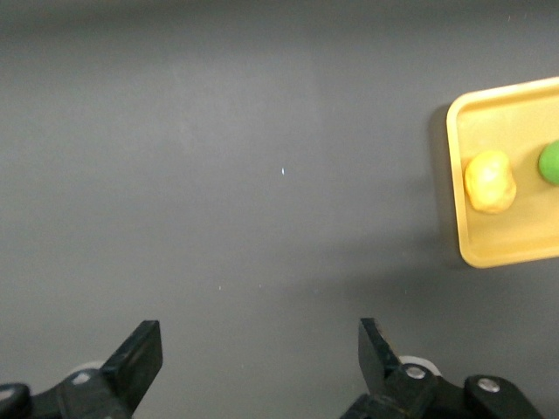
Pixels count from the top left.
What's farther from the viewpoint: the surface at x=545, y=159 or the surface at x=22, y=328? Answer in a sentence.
Comparing the surface at x=22, y=328 and the surface at x=545, y=159, the more distant object is the surface at x=22, y=328.
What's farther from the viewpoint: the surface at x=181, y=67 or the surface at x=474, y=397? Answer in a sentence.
Comparing the surface at x=474, y=397 and the surface at x=181, y=67, the more distant object is the surface at x=181, y=67.
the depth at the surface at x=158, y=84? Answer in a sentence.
The distance between the lens and the surface at x=158, y=84 is 521mm.
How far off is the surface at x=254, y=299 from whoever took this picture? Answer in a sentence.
The depth of the surface at x=254, y=299 is 559mm.
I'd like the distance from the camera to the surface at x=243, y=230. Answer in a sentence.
From the lens, the surface at x=243, y=230 is about 546mm away.
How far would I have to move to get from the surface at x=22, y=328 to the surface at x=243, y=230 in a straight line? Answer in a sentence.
From the surface at x=22, y=328 to the surface at x=243, y=230 it is 420mm.
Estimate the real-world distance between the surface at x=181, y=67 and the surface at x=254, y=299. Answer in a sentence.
In the real scene, the surface at x=181, y=67 and the surface at x=254, y=299 are separated by 385mm, point to point.
